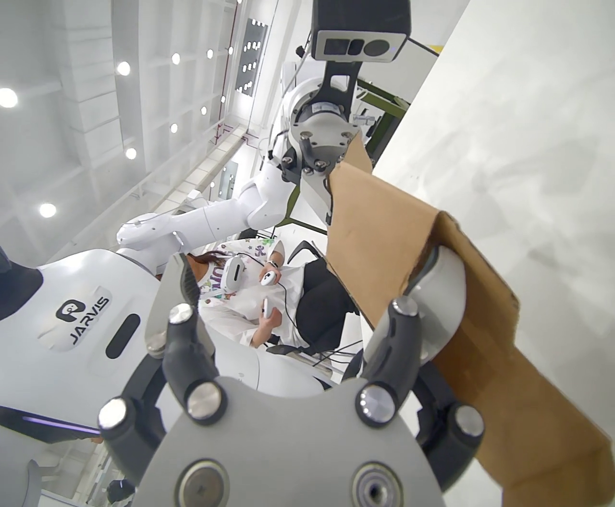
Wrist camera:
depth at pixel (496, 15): 312 millimeters
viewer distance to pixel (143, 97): 4204 millimeters
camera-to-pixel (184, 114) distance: 5324 millimeters
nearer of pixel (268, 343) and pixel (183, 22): pixel (268, 343)
